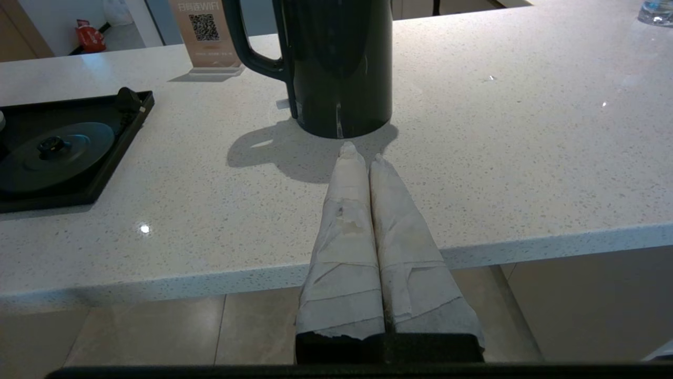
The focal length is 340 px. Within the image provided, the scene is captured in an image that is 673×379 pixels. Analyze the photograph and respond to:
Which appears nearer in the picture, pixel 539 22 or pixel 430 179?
pixel 430 179

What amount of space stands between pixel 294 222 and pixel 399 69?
0.354 metres

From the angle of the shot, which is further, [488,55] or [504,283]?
[504,283]

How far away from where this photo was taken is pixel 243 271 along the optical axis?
12.38 inches

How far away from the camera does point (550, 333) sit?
91.9 centimetres

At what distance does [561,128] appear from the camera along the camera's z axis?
42.8cm

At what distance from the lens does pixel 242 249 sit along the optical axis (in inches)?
13.00

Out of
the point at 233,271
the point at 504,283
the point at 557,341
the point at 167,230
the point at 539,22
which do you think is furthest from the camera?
the point at 504,283

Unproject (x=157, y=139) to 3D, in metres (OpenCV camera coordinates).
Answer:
(-0.254, -0.077, 0.475)

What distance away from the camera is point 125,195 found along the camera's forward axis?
39.7cm

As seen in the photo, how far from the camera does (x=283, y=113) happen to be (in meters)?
0.500

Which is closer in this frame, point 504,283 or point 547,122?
point 547,122

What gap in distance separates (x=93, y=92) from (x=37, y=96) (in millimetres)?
103

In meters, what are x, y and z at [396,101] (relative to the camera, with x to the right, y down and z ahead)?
(0.086, -0.136, 0.500)

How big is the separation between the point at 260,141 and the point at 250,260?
19.0 centimetres

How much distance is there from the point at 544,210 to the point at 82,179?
1.716 ft

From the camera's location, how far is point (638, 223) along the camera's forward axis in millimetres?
319

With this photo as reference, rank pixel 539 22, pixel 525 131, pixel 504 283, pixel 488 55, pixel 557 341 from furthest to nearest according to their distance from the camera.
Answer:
pixel 504 283
pixel 557 341
pixel 539 22
pixel 488 55
pixel 525 131

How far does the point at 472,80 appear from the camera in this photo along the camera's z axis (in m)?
0.527

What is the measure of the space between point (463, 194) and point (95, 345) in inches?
51.95

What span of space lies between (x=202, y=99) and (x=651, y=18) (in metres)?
0.826

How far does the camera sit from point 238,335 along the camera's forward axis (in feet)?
3.696

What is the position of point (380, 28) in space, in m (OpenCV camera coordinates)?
(0.046, -0.181, 0.370)
